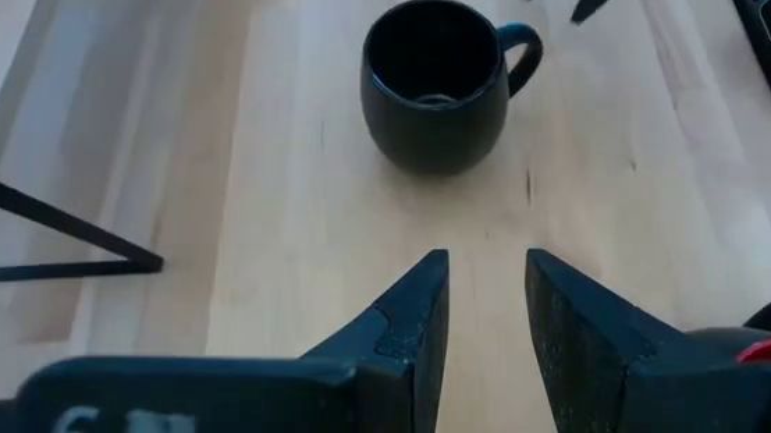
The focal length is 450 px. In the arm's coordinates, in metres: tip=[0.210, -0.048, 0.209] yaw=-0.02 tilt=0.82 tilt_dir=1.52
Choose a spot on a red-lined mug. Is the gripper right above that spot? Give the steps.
Red-lined mug: at (753, 343)
Where the gripper would land: (451, 361)
Gap right in the image ≈ 0.143 m
Gap up in the image ≈ -0.002 m
Image right, in the arm's axes = (cos(yaw), sin(yaw)) = (cos(-0.02), sin(-0.02)) = (1.000, -0.020)
Image up, in the arm's axes = (-sin(yaw), cos(yaw)) = (0.020, 1.000)
Move = gap right · image right + gap up · image up = 0.143 · (1.000, -0.020) + (-0.002) · (0.020, 1.000) = (0.143, -0.005) m
Goal = tip + move = (0.210, -0.048) + (0.143, -0.005) = (0.353, -0.053) m
Distance to move = √(0.143² + (-0.005)²) = 0.143 m
Lined up (within 0.02 m)? 0.143 ≥ 0.02, so no
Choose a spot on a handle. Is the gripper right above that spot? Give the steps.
Handle: at (515, 34)
Where the gripper would land: (451, 361)
Gap right in the image ≈ 0.040 m
Gap up in the image ≈ 0.193 m
Image right, in the arm's axes = (cos(yaw), sin(yaw)) = (cos(-0.02), sin(-0.02)) = (1.000, -0.020)
Image up, in the arm's axes = (-sin(yaw), cos(yaw)) = (0.020, 1.000)
Move = gap right · image right + gap up · image up = 0.040 · (1.000, -0.020) + 0.193 · (0.020, 1.000) = (0.044, 0.192) m
Goal = tip + move = (0.210, -0.048) + (0.044, 0.192) = (0.254, 0.144) m
Distance to move = √(0.044² + 0.192²) = 0.197 m
Lined up (within 0.02 m)? 0.197 ≥ 0.02, so no
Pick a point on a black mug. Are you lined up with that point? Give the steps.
Black mug: at (441, 85)
Where the gripper would land: (451, 361)
Gap right in the image ≈ -0.008 m
Gap up in the image ≈ 0.195 m
Image right, in the arm's axes = (cos(yaw), sin(yaw)) = (cos(-0.02), sin(-0.02)) = (1.000, -0.020)
Image up, in the arm's axes = (-sin(yaw), cos(yaw)) = (0.020, 1.000)
Move = gap right · image right + gap up · image up = -0.008 · (1.000, -0.020) + 0.195 · (0.020, 1.000) = (-0.004, 0.195) m
Goal = tip + move = (0.210, -0.048) + (-0.004, 0.195) = (0.206, 0.147) m
Distance to move = √((-0.004)² + 0.195²) = 0.195 m
Lined up (within 0.02 m)? 0.195 ≥ 0.02, so no
